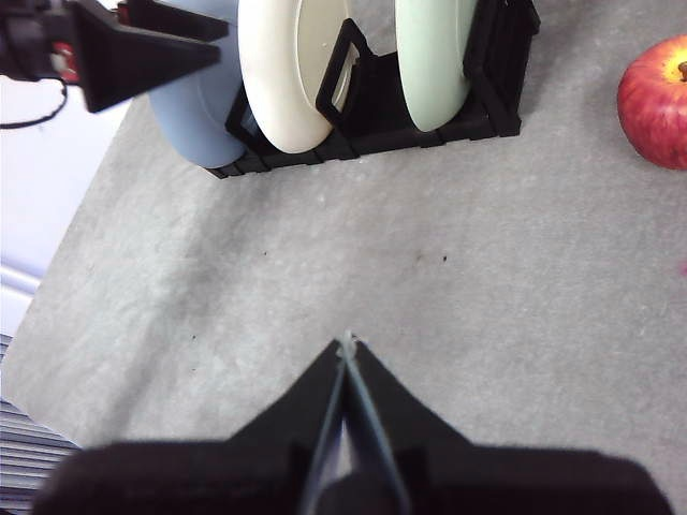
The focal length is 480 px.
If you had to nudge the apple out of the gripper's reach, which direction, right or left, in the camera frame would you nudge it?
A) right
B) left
A
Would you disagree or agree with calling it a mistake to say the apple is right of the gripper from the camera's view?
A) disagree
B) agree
A
